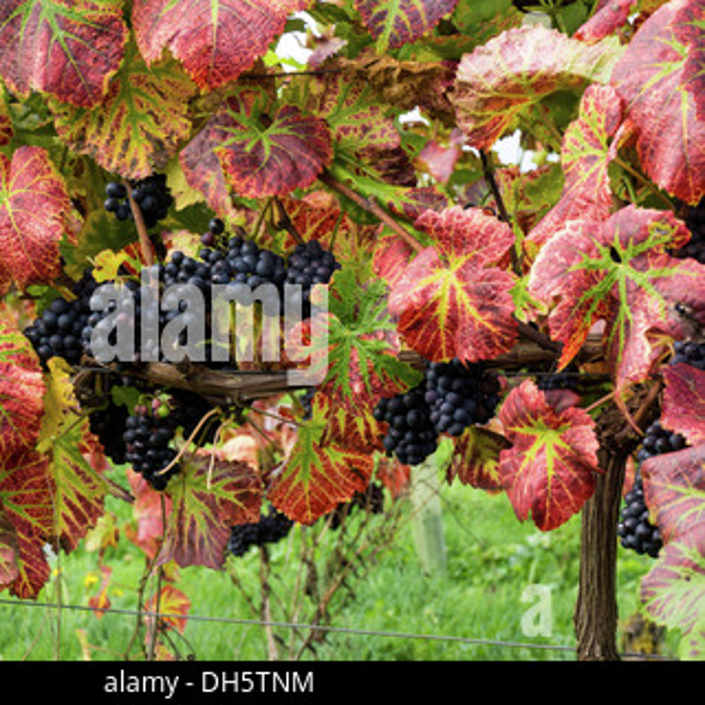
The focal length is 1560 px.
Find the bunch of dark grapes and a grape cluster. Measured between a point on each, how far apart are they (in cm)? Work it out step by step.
Bunch of dark grapes: at (635, 499), depth ≈ 144.8 cm
Grape cluster: at (64, 324), depth ≈ 133.7 cm
Difference in the image plane ≈ 54.3 cm
Depth difference = 144.8 − 133.7 = 11.1 cm
Total distance = √(difference in the image plane² + depth difference²) = √(54.3² + 11.1²) = 55.4 cm
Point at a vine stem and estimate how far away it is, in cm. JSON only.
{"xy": [371, 210], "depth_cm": 126.1}
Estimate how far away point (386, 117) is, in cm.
129.3
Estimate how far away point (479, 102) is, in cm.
123.7
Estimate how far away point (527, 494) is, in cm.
123.0
